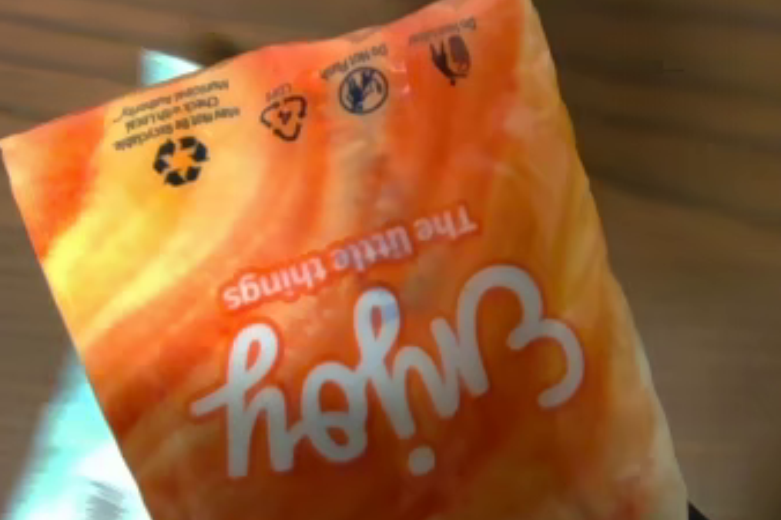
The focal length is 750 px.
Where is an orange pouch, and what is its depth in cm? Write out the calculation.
Pixel: (313, 218)
Opposite edges: (132, 473), (630, 315)
Span in the image = sqrt((630 - 132)**2 + (473 - 315)**2) = 522 px
Physical span ~ 4.7 cm
Distance = focal length * physical span / span in the image = 750 * 4.7 / 522 = 6.8 cm
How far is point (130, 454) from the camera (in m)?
0.066
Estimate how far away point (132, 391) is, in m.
0.066
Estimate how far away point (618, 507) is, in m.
0.066
